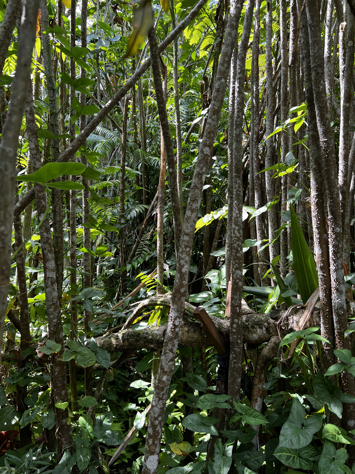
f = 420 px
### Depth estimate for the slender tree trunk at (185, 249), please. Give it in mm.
2413

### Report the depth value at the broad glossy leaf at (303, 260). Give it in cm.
302.3

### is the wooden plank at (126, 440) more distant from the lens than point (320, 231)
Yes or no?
yes

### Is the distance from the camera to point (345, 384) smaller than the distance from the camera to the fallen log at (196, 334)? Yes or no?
yes

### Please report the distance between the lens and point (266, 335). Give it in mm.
3055

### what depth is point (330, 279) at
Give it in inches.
106.8

